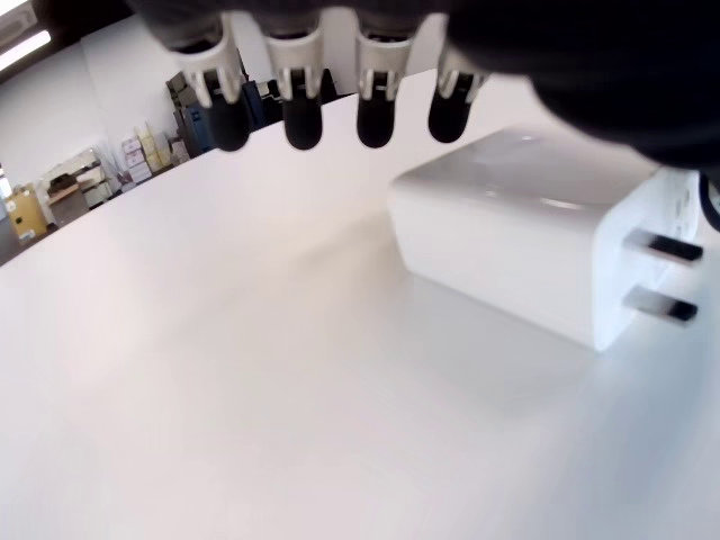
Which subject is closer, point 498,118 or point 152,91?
point 498,118

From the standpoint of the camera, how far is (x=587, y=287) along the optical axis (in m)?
0.080

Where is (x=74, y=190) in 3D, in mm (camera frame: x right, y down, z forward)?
(-3015, -869, 4227)

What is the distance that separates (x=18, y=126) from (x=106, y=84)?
114.4 centimetres

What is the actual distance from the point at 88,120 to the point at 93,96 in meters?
0.286

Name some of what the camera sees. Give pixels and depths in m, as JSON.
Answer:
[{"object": "charger", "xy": [529, 242], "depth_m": 0.088}]

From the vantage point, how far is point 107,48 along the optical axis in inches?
153.24

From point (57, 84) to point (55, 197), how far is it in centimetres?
124.2

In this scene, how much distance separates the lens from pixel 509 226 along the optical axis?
9.1 cm

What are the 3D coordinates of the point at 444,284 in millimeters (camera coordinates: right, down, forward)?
(23, 3, 121)

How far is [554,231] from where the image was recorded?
0.081 meters

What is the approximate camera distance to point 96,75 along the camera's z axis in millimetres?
3993

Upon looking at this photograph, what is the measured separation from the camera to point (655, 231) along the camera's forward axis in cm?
8.5

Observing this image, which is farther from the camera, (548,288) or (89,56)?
(89,56)

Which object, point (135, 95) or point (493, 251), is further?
point (135, 95)

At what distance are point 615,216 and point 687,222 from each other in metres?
0.044

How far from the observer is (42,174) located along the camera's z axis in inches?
165.73

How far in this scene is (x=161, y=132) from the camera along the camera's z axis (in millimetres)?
4747
